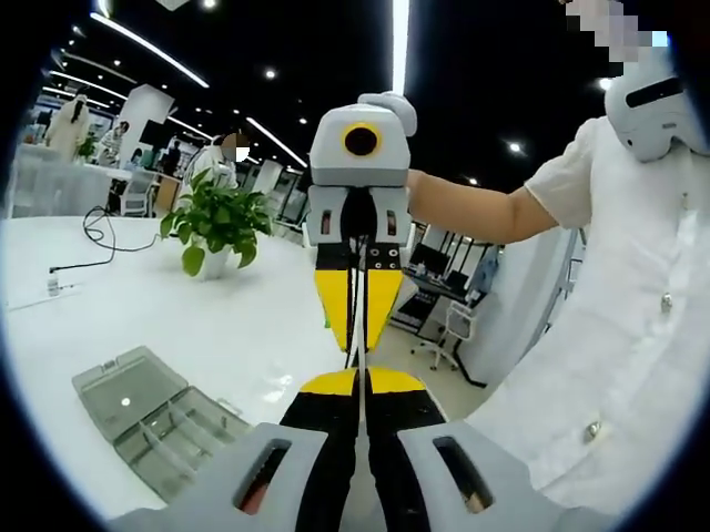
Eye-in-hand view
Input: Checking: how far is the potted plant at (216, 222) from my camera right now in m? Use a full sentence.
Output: The potted plant at (216, 222) lies at roughly 0.555 m from the camera.
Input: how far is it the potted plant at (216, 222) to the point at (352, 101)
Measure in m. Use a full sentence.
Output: The distance of the potted plant at (216, 222) from the point at (352, 101) is about 3.729 m.
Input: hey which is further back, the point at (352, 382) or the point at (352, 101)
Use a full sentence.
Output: Between the point at (352, 382) and the point at (352, 101), the object deeper in the scene is the point at (352, 101).
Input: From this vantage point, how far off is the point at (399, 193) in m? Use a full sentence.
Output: From the viewpoint of this photo, the point at (399, 193) is 0.180 m away.
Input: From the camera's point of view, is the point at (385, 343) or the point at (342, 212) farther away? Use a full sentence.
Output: Of the point at (342, 212) and the point at (385, 343), the one sitting further away is the point at (385, 343).
